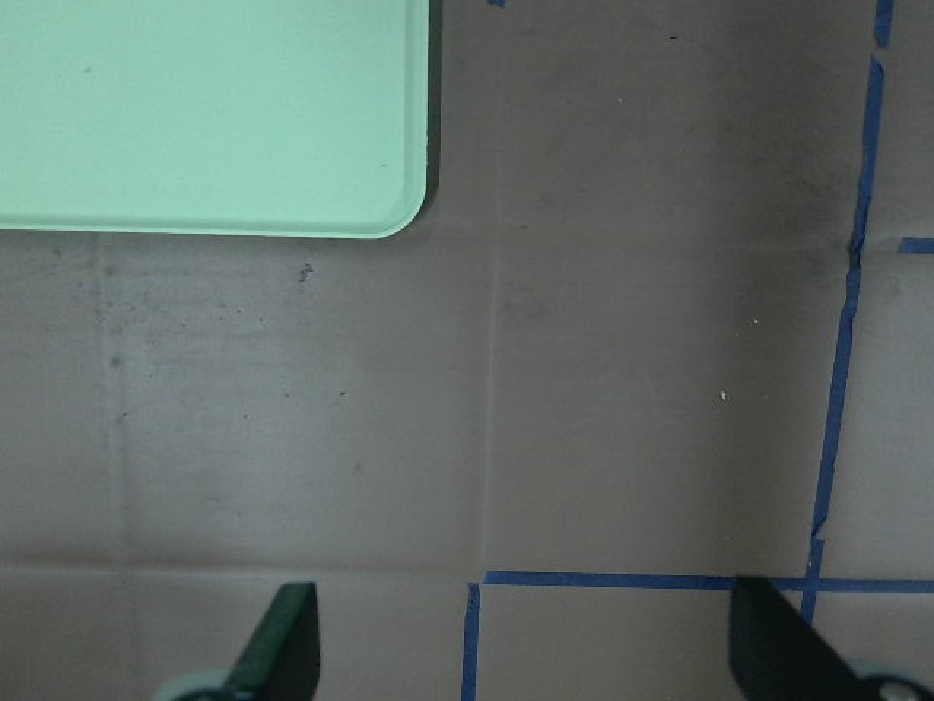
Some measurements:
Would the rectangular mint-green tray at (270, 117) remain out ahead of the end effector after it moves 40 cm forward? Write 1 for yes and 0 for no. 0
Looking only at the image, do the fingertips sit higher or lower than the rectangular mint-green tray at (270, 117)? lower
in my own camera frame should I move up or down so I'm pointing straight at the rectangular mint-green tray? up
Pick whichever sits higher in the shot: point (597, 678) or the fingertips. the fingertips
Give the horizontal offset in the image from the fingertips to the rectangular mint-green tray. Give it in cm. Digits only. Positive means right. -13.6
